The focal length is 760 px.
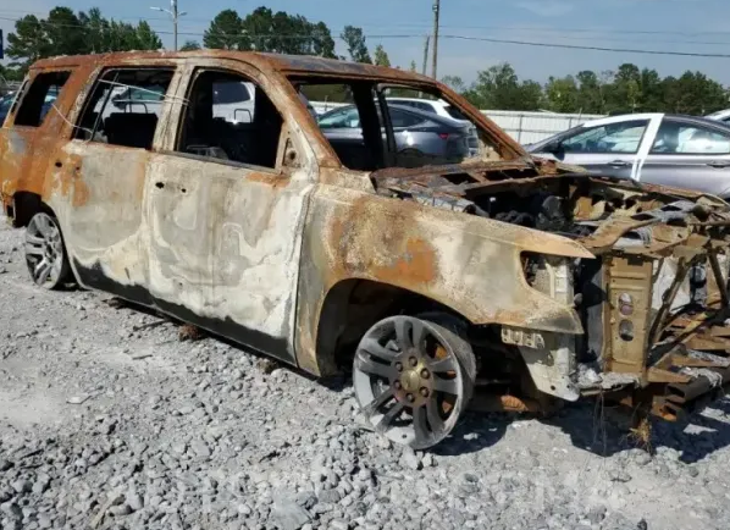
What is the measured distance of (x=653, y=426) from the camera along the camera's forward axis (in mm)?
4036

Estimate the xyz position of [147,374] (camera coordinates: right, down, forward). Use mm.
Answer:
(-1276, 638, 4455)

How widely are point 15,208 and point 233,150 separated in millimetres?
2083

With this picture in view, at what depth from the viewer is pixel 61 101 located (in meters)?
5.40

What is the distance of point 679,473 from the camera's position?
361 centimetres

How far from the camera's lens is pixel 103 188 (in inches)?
194

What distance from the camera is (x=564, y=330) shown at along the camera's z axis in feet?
10.0

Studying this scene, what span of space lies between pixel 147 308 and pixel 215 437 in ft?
6.71

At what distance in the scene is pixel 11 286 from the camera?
6063 mm

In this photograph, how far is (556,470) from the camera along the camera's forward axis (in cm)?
360

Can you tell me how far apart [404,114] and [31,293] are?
472 centimetres

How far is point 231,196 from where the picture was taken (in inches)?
163

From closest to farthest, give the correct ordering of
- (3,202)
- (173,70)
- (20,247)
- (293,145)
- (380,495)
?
(380,495), (293,145), (173,70), (3,202), (20,247)

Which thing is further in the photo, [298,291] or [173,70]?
[173,70]

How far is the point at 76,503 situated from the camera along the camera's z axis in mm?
3115

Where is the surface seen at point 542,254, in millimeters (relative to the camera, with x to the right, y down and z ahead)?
(733, -43, 3127)

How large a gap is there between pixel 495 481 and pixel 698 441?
3.99 feet

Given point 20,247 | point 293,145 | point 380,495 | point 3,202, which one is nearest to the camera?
point 380,495

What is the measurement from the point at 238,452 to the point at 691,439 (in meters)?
2.31

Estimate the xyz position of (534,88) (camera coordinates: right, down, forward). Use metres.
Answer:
(15.42, -16.09, 68.60)

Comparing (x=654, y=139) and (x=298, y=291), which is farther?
(x=654, y=139)

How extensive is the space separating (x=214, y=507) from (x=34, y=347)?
7.47ft

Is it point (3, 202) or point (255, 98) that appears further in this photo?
point (3, 202)
